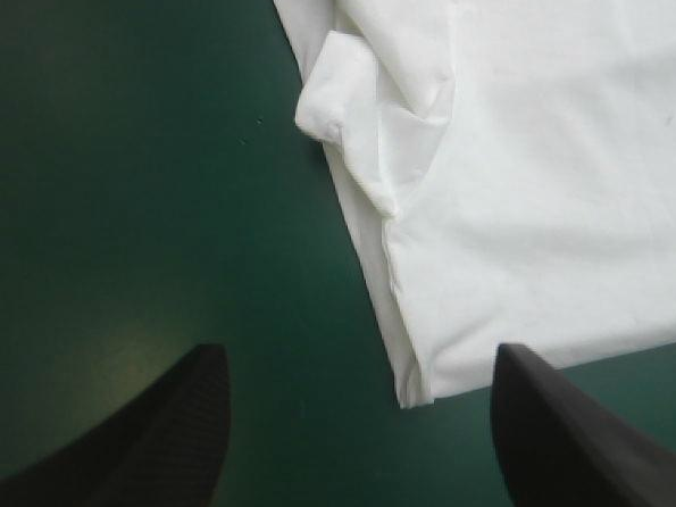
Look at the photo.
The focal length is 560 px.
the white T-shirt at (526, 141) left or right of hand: Right.
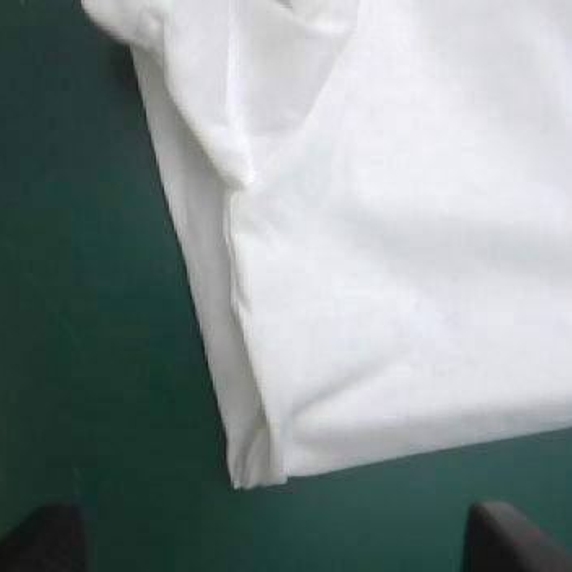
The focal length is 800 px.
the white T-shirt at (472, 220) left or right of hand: Right.
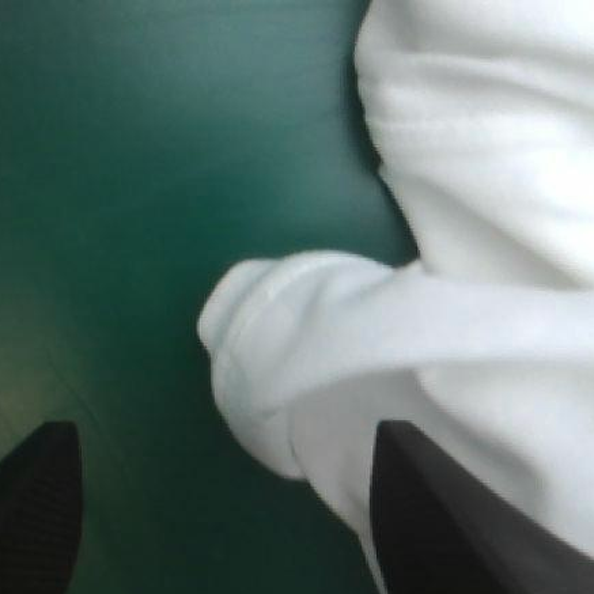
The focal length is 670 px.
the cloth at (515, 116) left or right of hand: Right.
